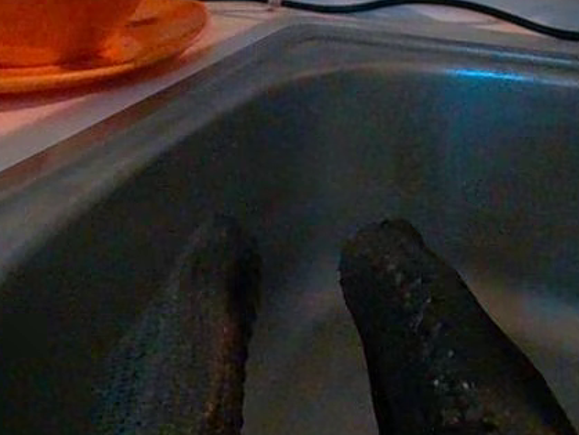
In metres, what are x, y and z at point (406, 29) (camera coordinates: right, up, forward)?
(0.080, 0.128, 0.374)

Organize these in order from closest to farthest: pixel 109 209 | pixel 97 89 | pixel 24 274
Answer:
pixel 24 274 < pixel 109 209 < pixel 97 89

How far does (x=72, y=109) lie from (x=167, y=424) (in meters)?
0.223

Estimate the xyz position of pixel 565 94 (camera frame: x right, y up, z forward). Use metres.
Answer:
(0.151, 0.068, 0.305)

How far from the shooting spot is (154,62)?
1.002ft

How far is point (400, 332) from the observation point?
74 millimetres

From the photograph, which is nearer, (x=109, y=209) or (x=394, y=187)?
(x=109, y=209)

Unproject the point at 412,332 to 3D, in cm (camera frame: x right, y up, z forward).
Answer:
(1.5, -1.4, 7.1)

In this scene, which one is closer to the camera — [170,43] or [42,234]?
[42,234]

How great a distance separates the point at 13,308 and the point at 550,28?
0.352 metres

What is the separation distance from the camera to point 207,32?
36.5 cm

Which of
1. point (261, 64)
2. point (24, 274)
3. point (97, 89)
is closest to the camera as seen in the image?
point (24, 274)

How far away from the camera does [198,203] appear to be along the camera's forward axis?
25.1 cm

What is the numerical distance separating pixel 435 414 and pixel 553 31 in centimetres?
36.0

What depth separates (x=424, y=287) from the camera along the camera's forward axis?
0.248ft

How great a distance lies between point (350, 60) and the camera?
12.93 inches

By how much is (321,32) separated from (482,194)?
0.149 meters

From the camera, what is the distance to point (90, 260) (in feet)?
0.620

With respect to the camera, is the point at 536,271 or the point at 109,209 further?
the point at 536,271

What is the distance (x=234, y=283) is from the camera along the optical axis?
0.080m

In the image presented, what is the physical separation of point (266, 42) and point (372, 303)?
0.297 metres

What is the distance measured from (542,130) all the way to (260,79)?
162 mm

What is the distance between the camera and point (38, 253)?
168 millimetres
